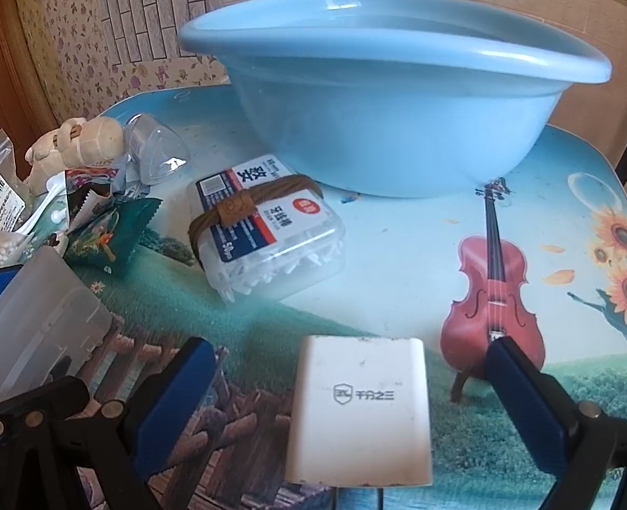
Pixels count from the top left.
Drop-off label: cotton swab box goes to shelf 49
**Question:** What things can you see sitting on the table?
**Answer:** There is a big plastic basin, a clear box with a strap around it, a white block-shaped device, a stuffed toy, a clear plastic cup and some small packets.

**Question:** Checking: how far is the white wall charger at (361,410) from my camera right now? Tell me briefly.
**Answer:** Estimated at 79mm.

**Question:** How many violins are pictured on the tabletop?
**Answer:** There is one violin pictured on the tabletop.

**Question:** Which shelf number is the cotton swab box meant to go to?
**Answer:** The cotton swab box is meant to go to shelf 49.

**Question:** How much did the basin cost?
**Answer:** I can't tell what the basin cost from a photo.

